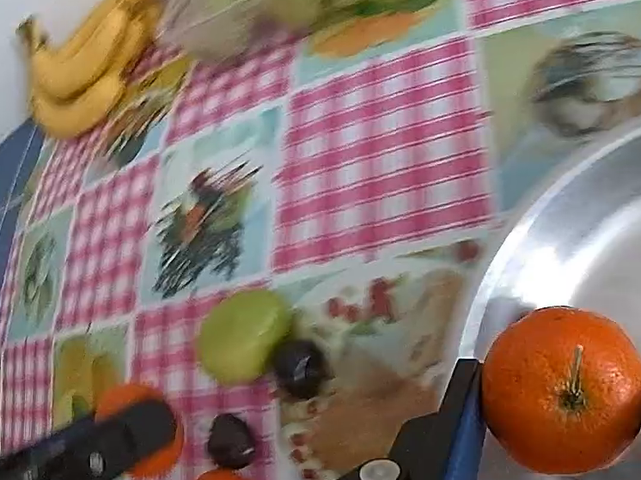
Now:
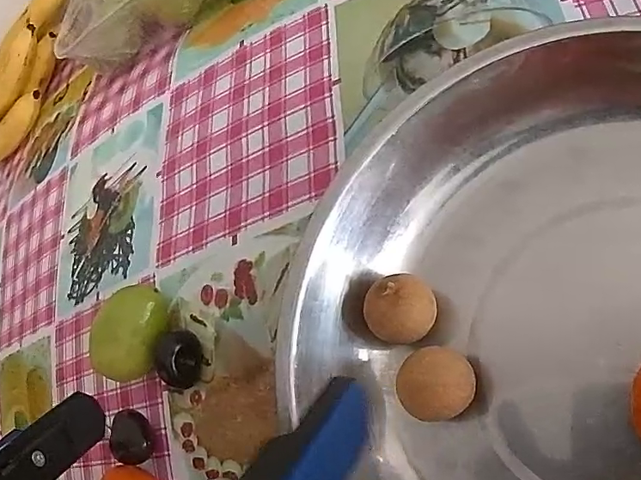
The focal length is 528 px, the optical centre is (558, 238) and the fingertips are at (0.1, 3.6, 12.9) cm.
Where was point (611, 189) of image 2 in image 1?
out of view
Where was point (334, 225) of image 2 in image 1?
[508, 257]
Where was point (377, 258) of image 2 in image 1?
[542, 292]
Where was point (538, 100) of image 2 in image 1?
out of view
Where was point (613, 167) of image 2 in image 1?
out of view
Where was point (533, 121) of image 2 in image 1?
out of view
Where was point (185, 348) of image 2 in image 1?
[313, 358]
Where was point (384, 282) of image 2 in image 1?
[555, 316]
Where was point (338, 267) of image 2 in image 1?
[507, 297]
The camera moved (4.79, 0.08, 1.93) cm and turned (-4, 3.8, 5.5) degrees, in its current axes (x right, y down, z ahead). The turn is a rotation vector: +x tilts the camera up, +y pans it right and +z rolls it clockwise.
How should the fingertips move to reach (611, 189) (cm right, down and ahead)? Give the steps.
In image 1: out of view, so can't triangulate
Estimated depth: about 19.9 cm
Right of the camera = (x - centre x) * depth / focal length = (611 - 558) * 19.9 / 528 = 2.0 cm
Down from the camera = (y - centre y) * depth / focal length = (189 - 238) * 19.9 / 528 = -1.8 cm
Offset = (right, down, depth) - fingertips = (2.0, -1.8, 19.9) - (0.1, 3.6, 12.9) = (1.9, -5.4, 7.0) cm
Between the fingers? no
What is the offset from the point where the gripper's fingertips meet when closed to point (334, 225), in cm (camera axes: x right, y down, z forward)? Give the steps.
In image 1: (508, 257)
Lens distortion: too large to triangulate
Estimated depth: about 17.7 cm
Right of the camera: about -8.0 cm
Down from the camera: about -0.5 cm
Offset = (right, down, depth) - fingertips = (-8.0, -0.5, 17.7) - (0.1, 3.6, 12.9) = (-8.1, -4.1, 4.8) cm
Between the fingers? no
